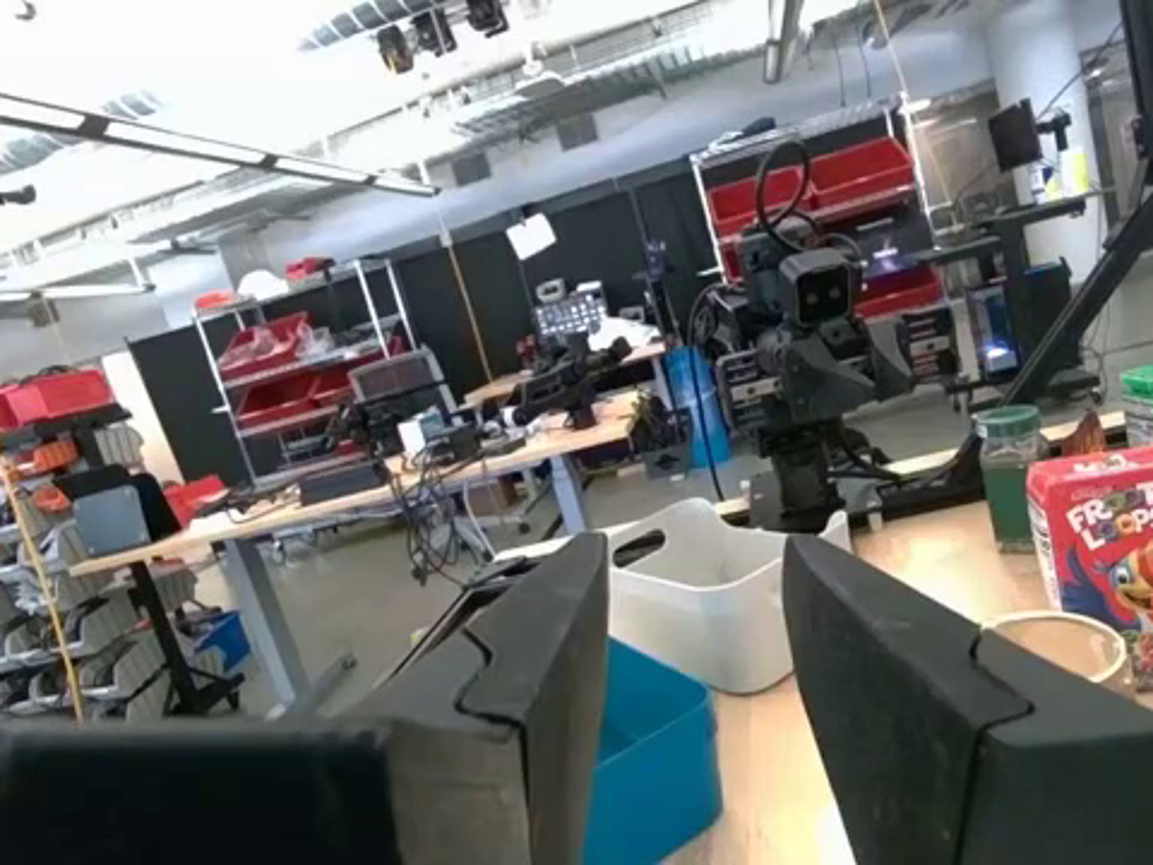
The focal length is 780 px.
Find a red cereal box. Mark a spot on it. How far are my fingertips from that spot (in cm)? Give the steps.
Where the fingertips would meet: pixel (701, 576), depth ≈ 11.0 cm
Red cereal box: pixel (1120, 505), depth ≈ 40.0 cm
Ahead = object depth − fingertip depth = 40.0 − 11.0 = 29.0 cm
Right of the fingertips ≈ 24.4 cm
Down from the fingertips ≈ 1.5 cm
Total distance = √(ahead² + right² + down²) = √(29.0² + 24.4² + 1.5²) = 37.9 cm
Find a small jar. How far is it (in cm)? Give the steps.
Pixel: (1014, 445)
Edge pixels: (1008, 406), (1024, 552)
Apparent size = √((1024 − 1008)² + (552 − 406)²) = 147 px
Real size ≈ 11.5 cm
Depth = focal length × real size ÷ apparent size = 780 × 11.5 ÷ 147 = 61.0 cm
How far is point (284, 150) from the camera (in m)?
4.55
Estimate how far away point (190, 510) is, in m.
2.54
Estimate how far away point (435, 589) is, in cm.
376.6
